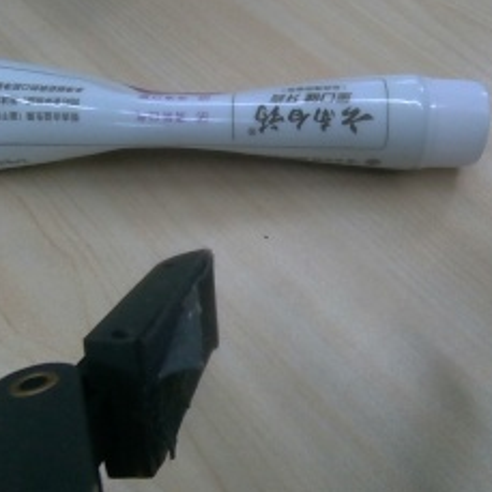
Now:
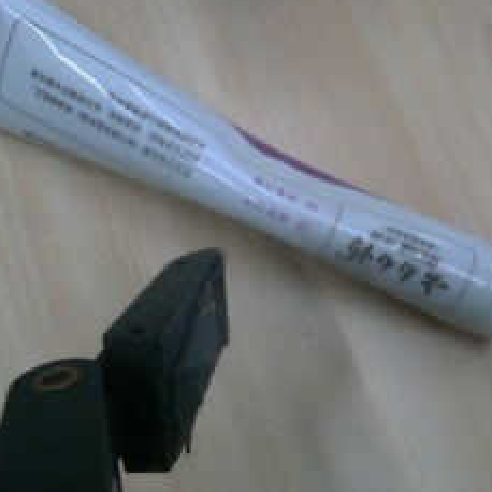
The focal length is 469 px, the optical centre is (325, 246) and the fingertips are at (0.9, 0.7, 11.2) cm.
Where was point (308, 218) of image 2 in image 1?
[204, 108]
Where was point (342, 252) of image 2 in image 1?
[252, 126]
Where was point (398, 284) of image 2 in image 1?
[321, 135]
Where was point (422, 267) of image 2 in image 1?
[335, 107]
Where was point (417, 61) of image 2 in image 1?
out of view
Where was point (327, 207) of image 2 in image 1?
[220, 94]
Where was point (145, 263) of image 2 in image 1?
[80, 237]
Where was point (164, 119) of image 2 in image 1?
[35, 84]
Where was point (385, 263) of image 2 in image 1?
[298, 118]
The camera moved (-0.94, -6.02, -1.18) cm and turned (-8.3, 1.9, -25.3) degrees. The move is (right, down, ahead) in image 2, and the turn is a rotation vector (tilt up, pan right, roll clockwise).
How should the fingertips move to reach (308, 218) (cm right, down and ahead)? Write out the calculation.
In image 1: (204, 108)
Lens distortion: small
Without the rotation = (204, 108) rotated by (8.3, -1.9, 25.3) degrees = (271, -15)
Parallax in y = -15 - 218 = -233 px
Pixels from centre = -15 - 246 = -261 px
Depth = (focal length * move down - pixels from centre * move ahead) / parallax = (469 * (-6.02) - (-261) * (-1.18)) / (-233) = (-2823.38 - 307.98) / (-233) = -3131.36 / (-233) = 13.4 cm
Right of the camera = (x - centre x) * depth / focal length = (308 - 325) * 13.4 / 469 = -0.5 cm
Down from the camera = (y - centre y) * depth / focal length = (218 - 246) * 13.4 / 469 = -0.8 cm
From the fingertips = (right, down, depth) - fingertips = (-0.5, -0.8, 13.4) - (0.9, 0.7, 11.2) = (-1.4, -1.5, 2.2) cm
Would closing now pinch that exact spot? no
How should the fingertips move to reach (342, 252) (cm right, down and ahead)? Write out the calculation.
In image 1: (252, 126)
Lens distortion: small
Without the rotation = (252, 126) rotated by (8.3, -1.9, 25.3) degrees = (309, 27)
Parallax in y = 27 - 252 = -225 px
Pixels from centre = 27 - 246 = -219 px
Depth = (focal length * move down - pixels from centre * move ahead) / parallax = (469 * (-6.02) - (-219) * (-1.18)) / (-225) = (-2823.38 - 258.42) / (-225) = -3081.8 / (-225) = 13.7 cm
Right of the camera = (x - centre x) * depth / focal length = (342 - 325) * 13.7 / 469 = 0.5 cm
Down from the camera = (y - centre y) * depth / focal length = (252 - 246) * 13.7 / 469 = 0.2 cm
From the fingertips = (right, down, depth) - fingertips = (0.5, 0.2, 13.7) - (0.9, 0.7, 11.2) = (-0.4, -0.5, 2.5) cm
Would closing now pinch that exact spot? no
